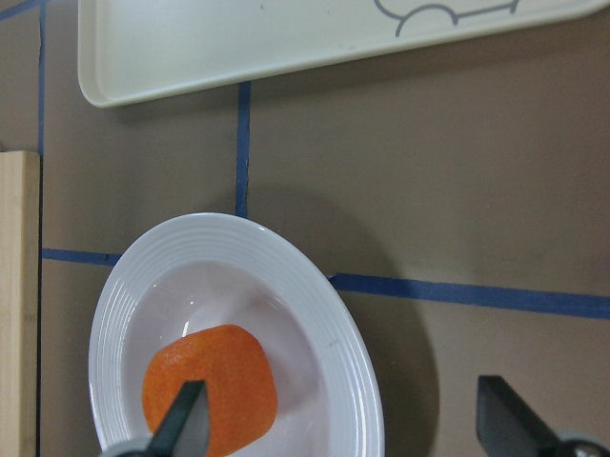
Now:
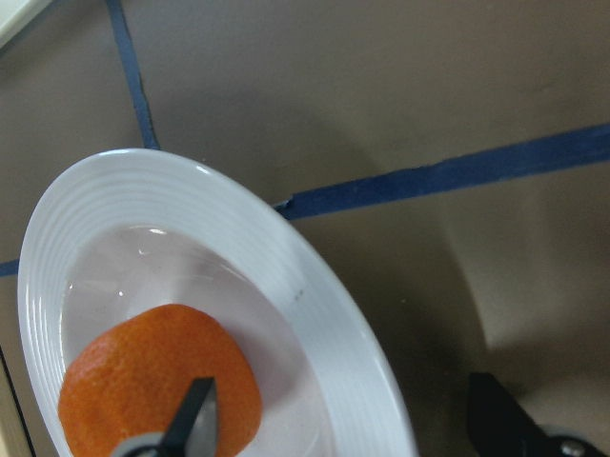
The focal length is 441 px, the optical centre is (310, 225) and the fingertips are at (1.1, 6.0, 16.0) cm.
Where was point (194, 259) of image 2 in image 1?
[253, 296]
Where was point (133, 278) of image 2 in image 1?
[200, 296]
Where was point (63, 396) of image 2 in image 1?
[154, 370]
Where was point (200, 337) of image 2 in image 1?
[252, 353]
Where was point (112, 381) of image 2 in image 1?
[197, 368]
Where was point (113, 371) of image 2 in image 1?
[199, 362]
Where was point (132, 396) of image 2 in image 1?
[209, 382]
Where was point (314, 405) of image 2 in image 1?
[314, 419]
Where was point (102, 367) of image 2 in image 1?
[191, 357]
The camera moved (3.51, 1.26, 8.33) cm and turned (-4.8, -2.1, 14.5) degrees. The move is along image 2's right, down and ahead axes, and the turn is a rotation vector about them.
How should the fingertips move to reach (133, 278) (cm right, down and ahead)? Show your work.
Match in image 1: (200, 296)
Lens distortion: small
With the camera's turn undone = (200, 296) rotated by (4.8, 2.1, -14.5) degrees = (234, 281)
Parallax in x = 234 - 133 = 101 px
Pixels from centre = 234 - 310 = -76 px
Depth = (focal length * move right - pixels from centre * move ahead) / parallax = (441 * 3.51 - (-76) * 8.33) / 101 = (1547.91 - (-633.08)) / 101 = 2180.99 / 101 = 21.6 cm
Right of the camera = (x - centre x) * depth / focal length = (133 - 310) * 21.6 / 441 = -8.7 cm
Down from the camera = (y - centre y) * depth / focal length = (278 - 225) * 21.6 / 441 = 2.6 cm
From the fingertips = (right, down, depth) - fingertips = (-8.7, 2.6, 21.6) - (1.1, 6.0, 16.0) = (-9.8, -3.4, 5.6) cm
Would closing now pinch that exact spot? no
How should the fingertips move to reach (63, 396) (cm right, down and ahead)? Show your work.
Match in image 1: (154, 370)
Lens distortion: small
With the camera's turn undone = (154, 370) rotated by (4.8, 2.1, -14.5) degrees = (211, 360)
Parallax in x = 211 - 63 = 148 px
Pixels from centre = 211 - 310 = -99 px
Depth = (focal length * move right - pixels from centre * move ahead) / parallax = (441 * 3.51 - (-99) * 8.33) / 148 = (1547.91 - (-824.67)) / 148 = 2372.58 / 148 = 16.0 cm
Right of the camera = (x - centre x) * depth / focal length = (63 - 310) * 16.0 / 441 = -9.0 cm
Down from the camera = (y - centre y) * depth / focal length = (396 - 225) * 16.0 / 441 = 6.2 cm
From the fingertips = (right, down, depth) - fingertips = (-9.0, 6.2, 16.0) - (1.1, 6.0, 16.0) = (-10.1, 0.2, 0.0) cm
Would closing now pinch that exact spot? no
